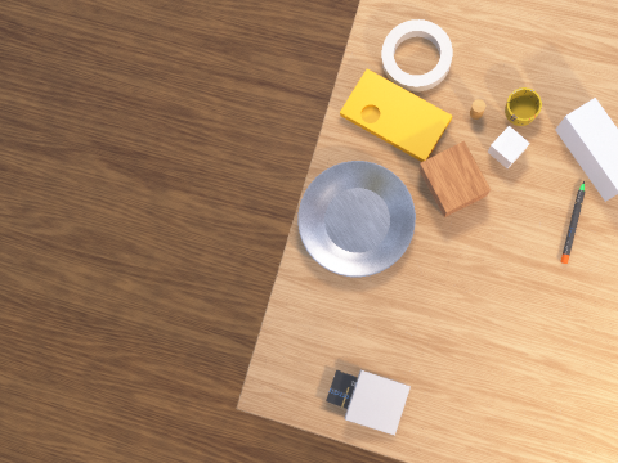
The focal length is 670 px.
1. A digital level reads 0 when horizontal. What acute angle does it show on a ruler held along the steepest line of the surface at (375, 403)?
15°
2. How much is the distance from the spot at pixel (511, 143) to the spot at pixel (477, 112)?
7.3 centimeters
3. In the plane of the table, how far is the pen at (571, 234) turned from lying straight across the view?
74°
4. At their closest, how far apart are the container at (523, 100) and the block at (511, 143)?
1.8 centimeters
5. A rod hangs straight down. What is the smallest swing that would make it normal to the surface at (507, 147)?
1°
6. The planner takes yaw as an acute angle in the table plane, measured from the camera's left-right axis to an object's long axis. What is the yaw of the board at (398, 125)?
32°
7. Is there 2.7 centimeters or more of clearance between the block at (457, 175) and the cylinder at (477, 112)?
Yes
